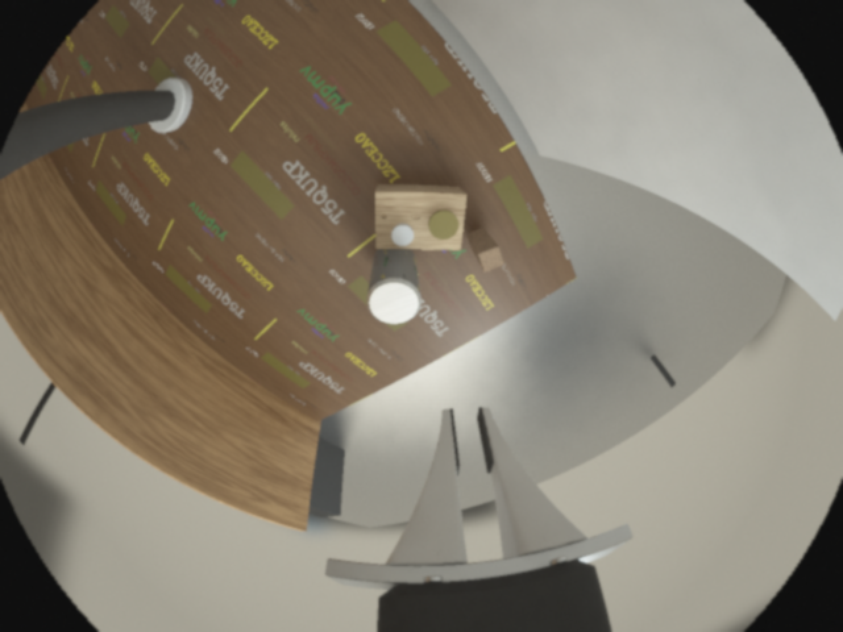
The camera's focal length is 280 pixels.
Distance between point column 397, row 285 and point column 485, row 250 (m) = 0.126
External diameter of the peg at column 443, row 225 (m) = 0.039
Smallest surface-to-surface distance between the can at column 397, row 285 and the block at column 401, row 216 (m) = 0.007
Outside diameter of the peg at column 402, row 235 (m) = 0.028
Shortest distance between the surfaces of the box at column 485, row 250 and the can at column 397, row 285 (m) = 0.085
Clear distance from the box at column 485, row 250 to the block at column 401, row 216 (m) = 0.018
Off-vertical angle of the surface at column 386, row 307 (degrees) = 90
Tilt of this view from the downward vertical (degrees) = 37
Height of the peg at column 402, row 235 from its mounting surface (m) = 0.010
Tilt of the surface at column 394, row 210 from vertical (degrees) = 89
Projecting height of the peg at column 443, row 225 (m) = 0.007
